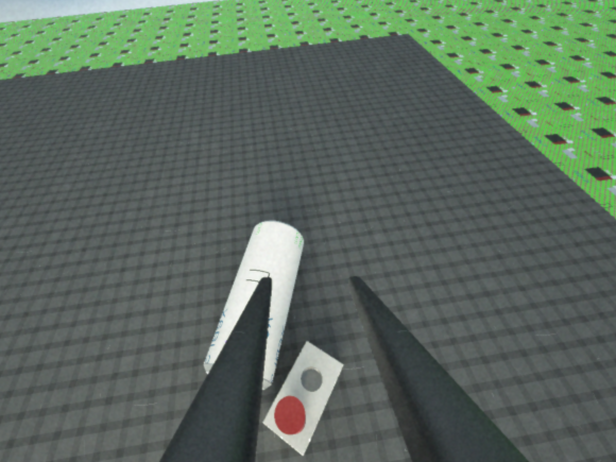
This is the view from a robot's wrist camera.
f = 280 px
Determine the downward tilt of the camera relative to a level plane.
56°.
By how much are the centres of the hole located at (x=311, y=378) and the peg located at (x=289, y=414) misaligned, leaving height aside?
27 mm.
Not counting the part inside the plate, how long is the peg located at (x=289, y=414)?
64 mm.
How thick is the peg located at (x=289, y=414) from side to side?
16 mm.
